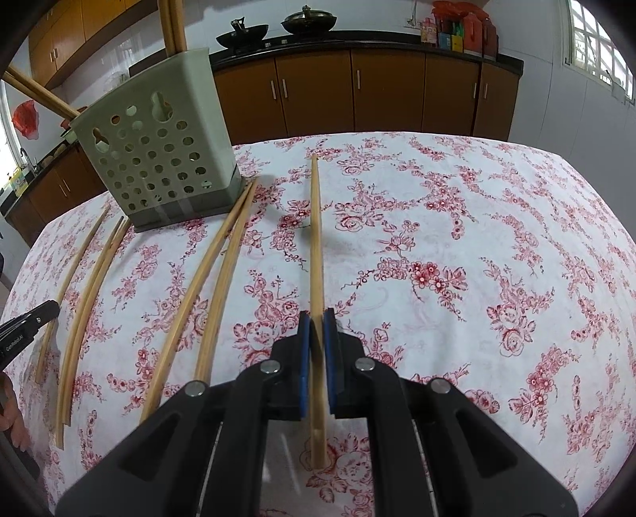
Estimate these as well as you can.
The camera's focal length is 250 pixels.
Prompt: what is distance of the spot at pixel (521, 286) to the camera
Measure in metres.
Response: About 0.127m

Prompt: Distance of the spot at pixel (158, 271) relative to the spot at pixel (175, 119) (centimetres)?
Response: About 11.9cm

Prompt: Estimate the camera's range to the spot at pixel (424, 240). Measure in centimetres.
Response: About 16.3cm

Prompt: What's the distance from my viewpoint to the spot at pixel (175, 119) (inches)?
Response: About 5.2in

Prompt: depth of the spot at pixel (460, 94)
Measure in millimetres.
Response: About 1009mm

